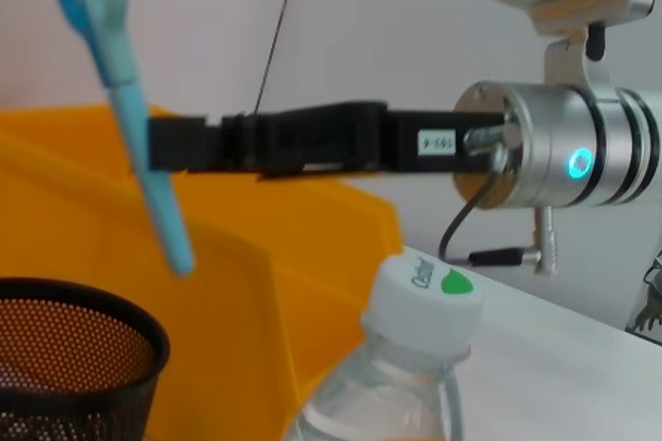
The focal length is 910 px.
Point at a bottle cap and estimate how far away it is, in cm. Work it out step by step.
Location: (425, 307)
Edge pixels: (373, 284), (477, 325)
Size in the image = sqrt((477 - 373)^2 + (325 - 284)^2) = 112 px
Physical size ≈ 3.1 cm
Distance = focal length * physical size / size in the image = 910 * 3.1 / 112 = 25.2 cm
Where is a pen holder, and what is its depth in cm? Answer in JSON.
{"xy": [75, 355], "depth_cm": 35.5}
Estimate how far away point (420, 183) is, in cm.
87.4
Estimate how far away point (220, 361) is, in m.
0.422
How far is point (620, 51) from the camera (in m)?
0.808
